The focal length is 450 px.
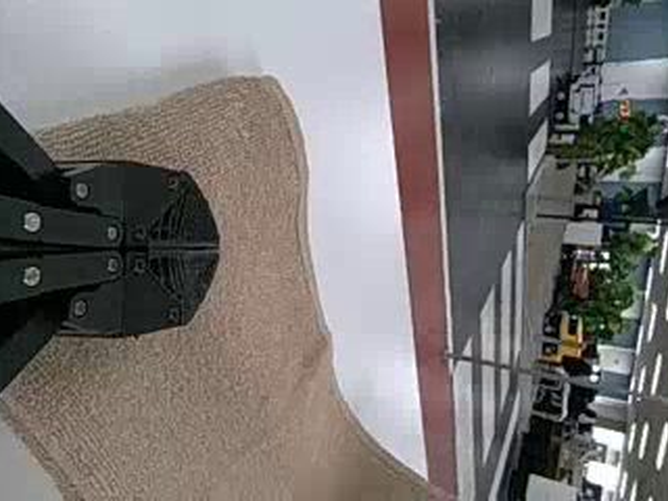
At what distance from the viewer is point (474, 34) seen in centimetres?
344.7

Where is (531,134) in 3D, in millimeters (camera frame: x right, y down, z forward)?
(2750, -1617, 6080)

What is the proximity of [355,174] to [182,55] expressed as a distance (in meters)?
0.174

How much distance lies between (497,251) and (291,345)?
4926mm

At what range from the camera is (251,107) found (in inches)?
9.88

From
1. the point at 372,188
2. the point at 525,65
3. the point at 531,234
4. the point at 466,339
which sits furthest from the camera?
the point at 531,234

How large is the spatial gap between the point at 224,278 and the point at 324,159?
0.142m

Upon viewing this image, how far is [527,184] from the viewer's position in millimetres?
6200

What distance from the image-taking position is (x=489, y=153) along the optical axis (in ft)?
13.708

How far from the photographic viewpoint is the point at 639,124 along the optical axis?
7.999 m

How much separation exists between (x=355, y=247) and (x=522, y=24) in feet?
18.410

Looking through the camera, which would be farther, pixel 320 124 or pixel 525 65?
pixel 525 65

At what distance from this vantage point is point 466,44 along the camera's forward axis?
329.6 cm

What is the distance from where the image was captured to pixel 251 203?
235mm

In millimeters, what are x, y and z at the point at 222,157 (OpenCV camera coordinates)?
(-58, -49, 241)

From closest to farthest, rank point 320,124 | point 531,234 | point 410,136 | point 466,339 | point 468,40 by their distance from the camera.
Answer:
point 320,124 → point 410,136 → point 468,40 → point 466,339 → point 531,234

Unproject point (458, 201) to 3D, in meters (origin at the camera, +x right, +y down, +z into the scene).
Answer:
(0.971, -0.383, 3.464)

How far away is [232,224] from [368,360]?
24.7cm

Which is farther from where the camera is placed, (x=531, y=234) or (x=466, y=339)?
(x=531, y=234)

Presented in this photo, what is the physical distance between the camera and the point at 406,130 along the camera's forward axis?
2.515m

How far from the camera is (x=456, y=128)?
326.0 cm

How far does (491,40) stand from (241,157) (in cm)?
433.4
